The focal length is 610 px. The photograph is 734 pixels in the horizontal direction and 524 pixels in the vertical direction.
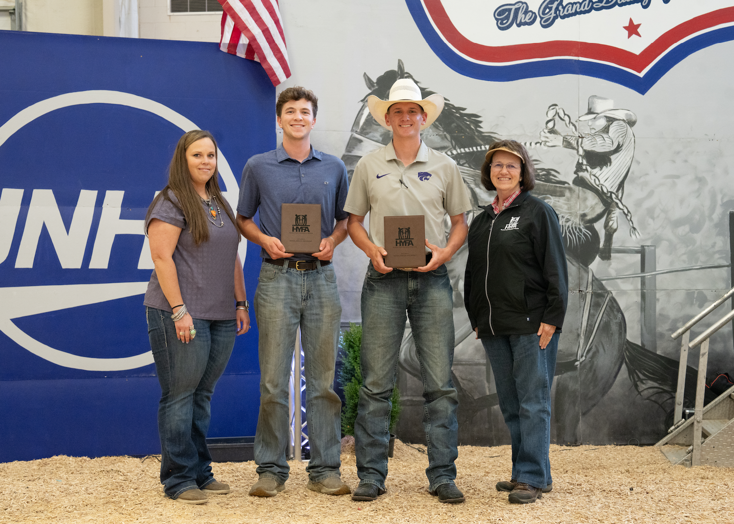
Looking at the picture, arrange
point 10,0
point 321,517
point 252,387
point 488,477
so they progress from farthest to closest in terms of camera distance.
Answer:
point 10,0 → point 252,387 → point 488,477 → point 321,517

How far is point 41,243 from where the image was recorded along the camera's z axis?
14.5 feet

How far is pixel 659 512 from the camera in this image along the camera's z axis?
10.2 feet

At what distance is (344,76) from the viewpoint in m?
5.09

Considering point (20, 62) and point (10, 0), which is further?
point (10, 0)

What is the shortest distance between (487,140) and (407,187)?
88.6 inches

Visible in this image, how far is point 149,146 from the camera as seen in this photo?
4602 millimetres

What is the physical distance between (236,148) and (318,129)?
2.52 ft

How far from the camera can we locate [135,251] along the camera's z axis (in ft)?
14.9

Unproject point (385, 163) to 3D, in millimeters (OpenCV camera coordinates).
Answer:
(100, -535, 3291)

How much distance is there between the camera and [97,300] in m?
4.50

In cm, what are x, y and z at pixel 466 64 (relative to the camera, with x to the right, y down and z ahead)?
(85, -168, 518)

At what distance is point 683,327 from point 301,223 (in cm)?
337

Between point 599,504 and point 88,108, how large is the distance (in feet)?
14.1

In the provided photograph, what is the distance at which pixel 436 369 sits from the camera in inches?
125

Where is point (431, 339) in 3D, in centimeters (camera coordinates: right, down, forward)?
(34, 41, 319)

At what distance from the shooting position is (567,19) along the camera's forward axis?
5.22 metres

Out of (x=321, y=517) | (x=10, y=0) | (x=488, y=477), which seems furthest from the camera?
(x=10, y=0)

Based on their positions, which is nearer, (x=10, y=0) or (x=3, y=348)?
(x=3, y=348)

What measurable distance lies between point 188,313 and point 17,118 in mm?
2504

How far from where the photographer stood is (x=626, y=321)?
17.4ft

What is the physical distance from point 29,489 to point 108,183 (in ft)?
7.02

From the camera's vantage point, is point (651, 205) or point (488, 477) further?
point (651, 205)
